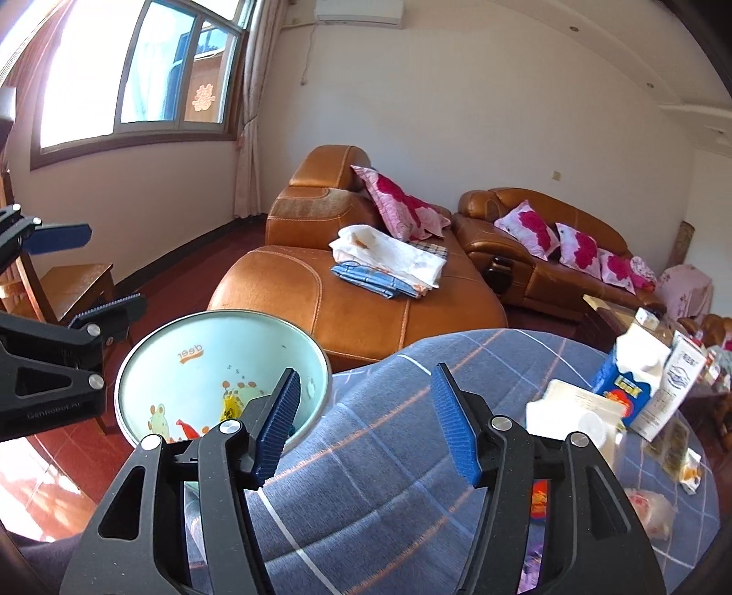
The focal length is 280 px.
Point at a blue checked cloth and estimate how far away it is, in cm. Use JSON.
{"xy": [367, 278], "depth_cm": 87.2}
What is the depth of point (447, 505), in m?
0.15
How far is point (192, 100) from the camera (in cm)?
142.8
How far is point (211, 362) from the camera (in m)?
0.33
